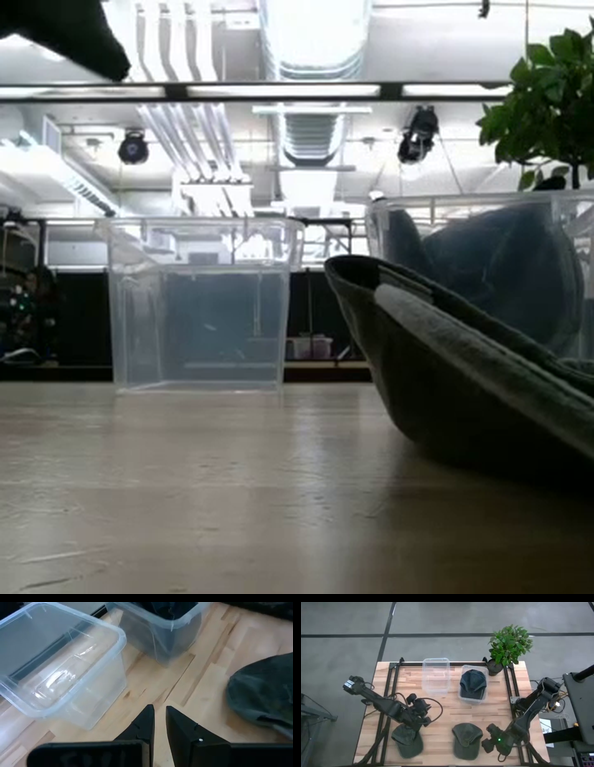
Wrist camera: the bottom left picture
How far is the fingertip position from the empty tub at 59,661 in cm?
~41.8 cm
From the tips of the fingers, how far is it to the green hat at 263,701 in cm?
~30.2 cm
